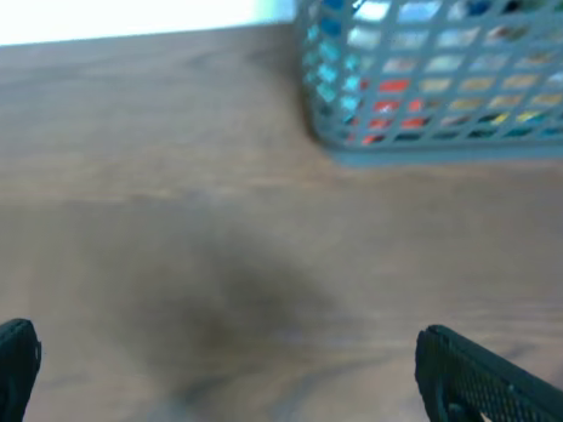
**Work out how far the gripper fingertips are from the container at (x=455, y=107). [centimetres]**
~36.5 centimetres

